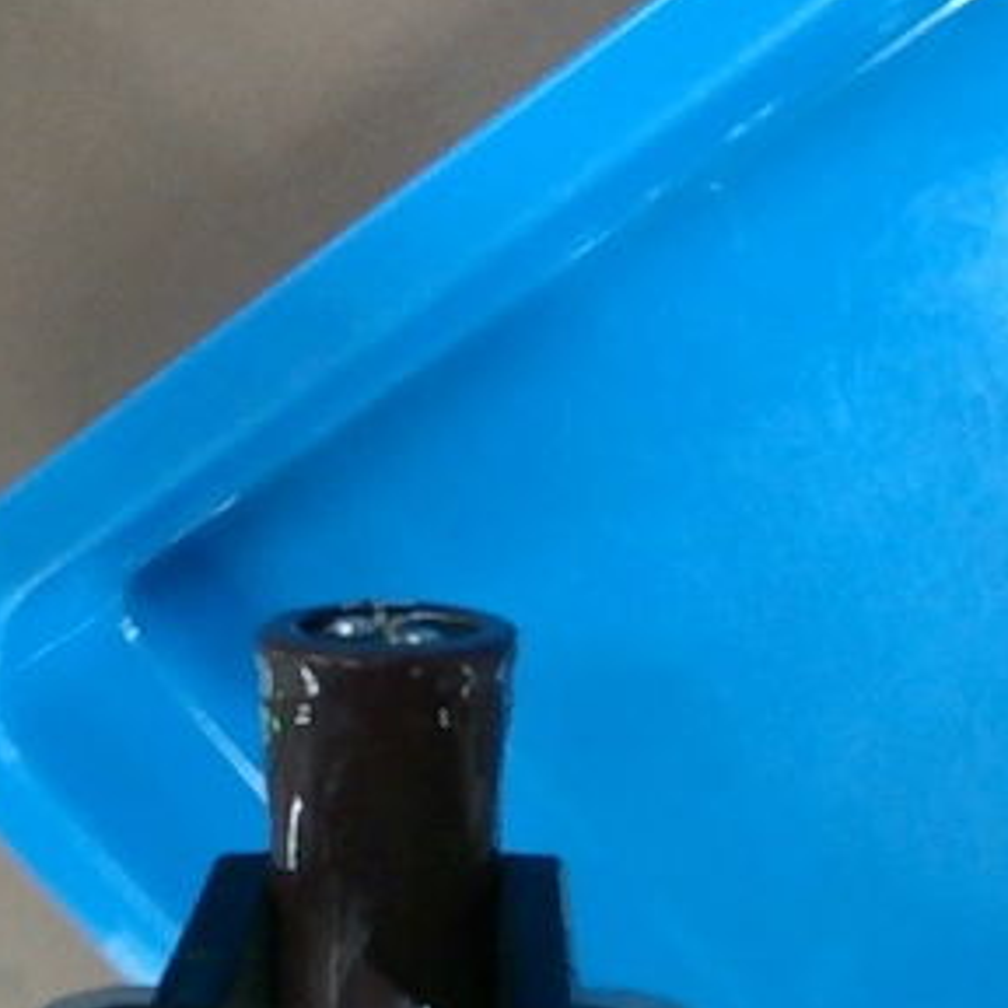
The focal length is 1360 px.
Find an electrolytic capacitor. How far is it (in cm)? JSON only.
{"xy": [379, 890], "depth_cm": 13.9}
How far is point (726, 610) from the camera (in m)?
0.215
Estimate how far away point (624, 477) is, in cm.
20.8
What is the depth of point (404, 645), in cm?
14.0
